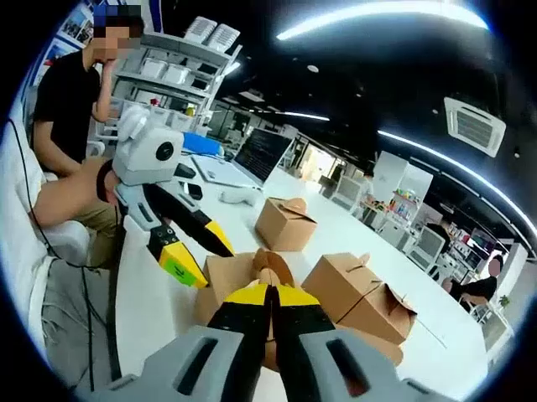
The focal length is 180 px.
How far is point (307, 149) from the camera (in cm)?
525.8
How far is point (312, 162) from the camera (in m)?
5.323
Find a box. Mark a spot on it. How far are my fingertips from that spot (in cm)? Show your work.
Where the fingertips would meet: pixel (286, 274), depth ≈ 12.8 cm
Box: pixel (284, 226), depth ≈ 35.0 cm
Ahead = object depth − fingertip depth = 35.0 − 12.8 = 22.2 cm
Right of the fingertips ≈ 1.4 cm
Down from the fingertips ≈ -0.7 cm
Straight-line distance = √(ahead² + right² + down²) = √(22.2² + 1.4² + (-0.7)²) = 22.3 cm
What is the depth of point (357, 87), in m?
2.379
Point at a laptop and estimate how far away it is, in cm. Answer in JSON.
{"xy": [263, 148], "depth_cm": 80.6}
